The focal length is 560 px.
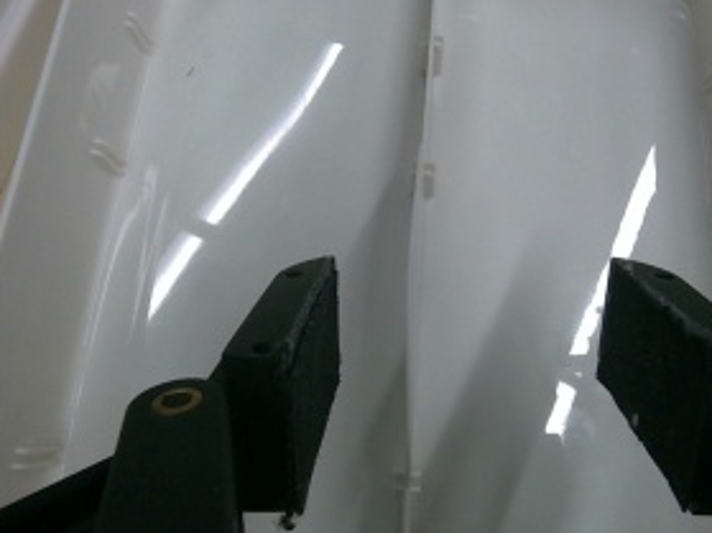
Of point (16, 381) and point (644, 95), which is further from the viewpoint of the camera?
point (644, 95)

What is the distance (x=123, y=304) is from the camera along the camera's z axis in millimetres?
153

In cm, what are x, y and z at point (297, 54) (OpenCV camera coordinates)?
(-1.7, -6.4, 16.9)

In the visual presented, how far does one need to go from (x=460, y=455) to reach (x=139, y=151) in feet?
0.40

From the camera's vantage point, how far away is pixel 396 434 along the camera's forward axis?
137mm

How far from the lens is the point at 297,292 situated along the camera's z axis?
8.8cm

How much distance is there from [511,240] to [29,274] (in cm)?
11.7

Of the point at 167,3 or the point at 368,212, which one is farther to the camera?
the point at 167,3

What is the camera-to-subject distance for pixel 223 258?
154 mm

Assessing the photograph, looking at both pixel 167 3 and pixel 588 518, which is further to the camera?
pixel 167 3

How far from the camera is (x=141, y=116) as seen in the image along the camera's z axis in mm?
167

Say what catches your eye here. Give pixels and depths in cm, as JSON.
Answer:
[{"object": "shallow white tray", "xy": [560, 121], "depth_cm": 15.7}]

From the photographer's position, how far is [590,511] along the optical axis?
0.13 m

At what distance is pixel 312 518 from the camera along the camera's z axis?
0.439ft

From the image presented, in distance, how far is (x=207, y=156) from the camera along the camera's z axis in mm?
162

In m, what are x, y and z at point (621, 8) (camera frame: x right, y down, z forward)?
(0.084, -0.082, 0.166)

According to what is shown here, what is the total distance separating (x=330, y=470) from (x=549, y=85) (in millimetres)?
125

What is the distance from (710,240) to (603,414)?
0.06 m
